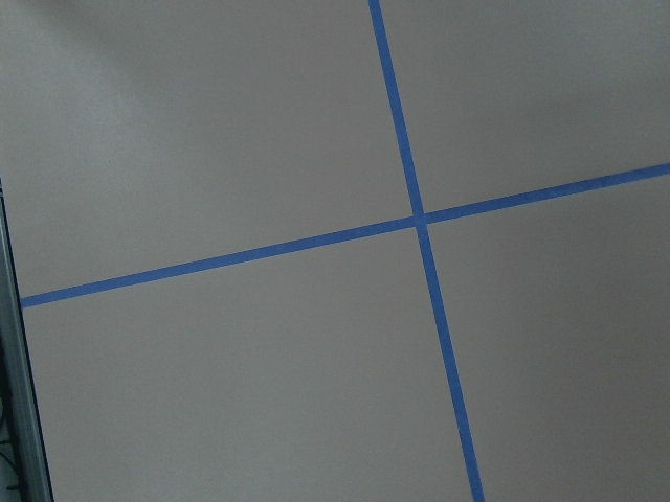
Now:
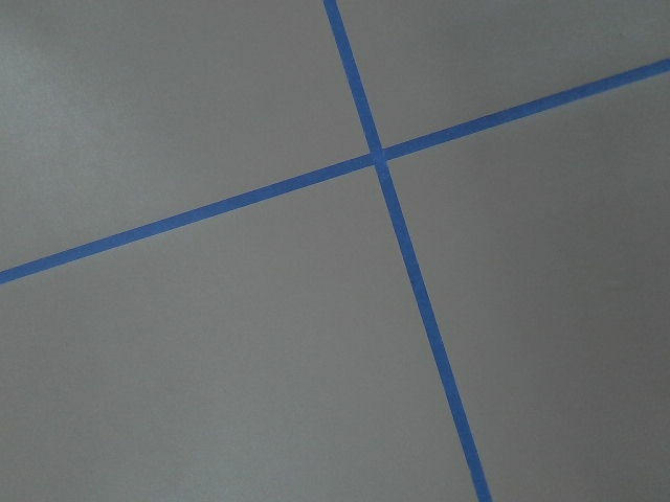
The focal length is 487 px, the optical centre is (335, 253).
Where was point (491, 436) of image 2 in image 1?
[495, 473]
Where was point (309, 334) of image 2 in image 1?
[345, 366]
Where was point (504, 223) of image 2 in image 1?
[523, 288]
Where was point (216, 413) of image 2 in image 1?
[257, 426]
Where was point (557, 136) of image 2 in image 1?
[577, 218]
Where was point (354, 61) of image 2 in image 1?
[407, 135]
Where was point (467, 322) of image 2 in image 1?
[483, 371]
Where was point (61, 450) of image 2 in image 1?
[120, 443]
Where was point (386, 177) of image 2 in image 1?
[425, 238]
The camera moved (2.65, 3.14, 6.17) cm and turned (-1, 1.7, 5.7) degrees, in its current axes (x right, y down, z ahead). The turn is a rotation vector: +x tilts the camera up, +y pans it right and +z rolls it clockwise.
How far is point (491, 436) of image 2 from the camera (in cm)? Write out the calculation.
Same point in image 1: (495, 473)
Lens distortion: small
With the camera's turn undone = (495, 473) rotated by (1, -1.7, -5.7) degrees = (498, 445)
Shift in y = 445 − 436 = 9 px, too small to triangulate
Depth ≈ 37.9 cm
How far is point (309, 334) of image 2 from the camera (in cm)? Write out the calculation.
Same point in image 1: (345, 366)
Lens distortion: small
With the camera's turn undone = (345, 366) rotated by (1, -1.7, -5.7) degrees = (341, 356)
Shift in x = 341 − 309 = 32 px
Pixels from centre = 341 − 335 = 6 px
Depth = (focal length × move right − pixels from centre × move ahead) / shift = (487 × 2.65 − 6 × 6.17) / 32 = (1290.55 − 37.02) / 32 = 1253.53 / 32 = 39.2 cm
